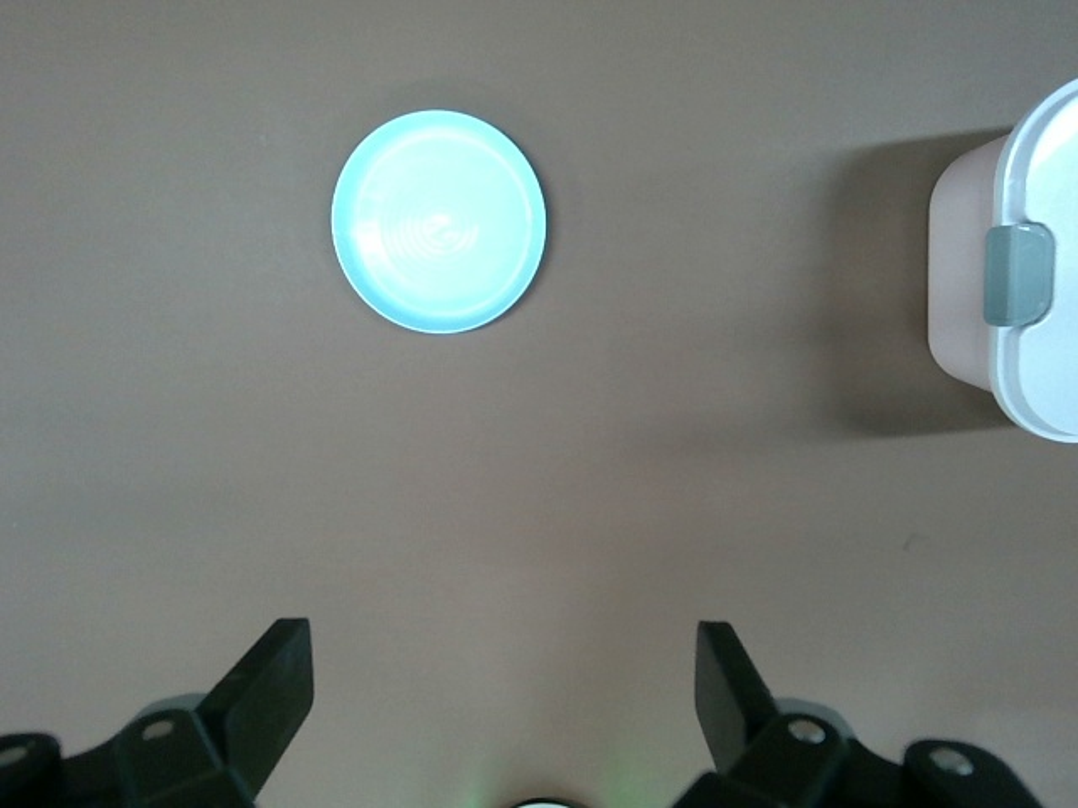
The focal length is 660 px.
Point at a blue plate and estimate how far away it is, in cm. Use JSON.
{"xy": [440, 211], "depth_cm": 56.7}
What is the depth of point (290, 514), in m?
0.64
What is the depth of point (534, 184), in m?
0.55
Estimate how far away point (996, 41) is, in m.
0.53
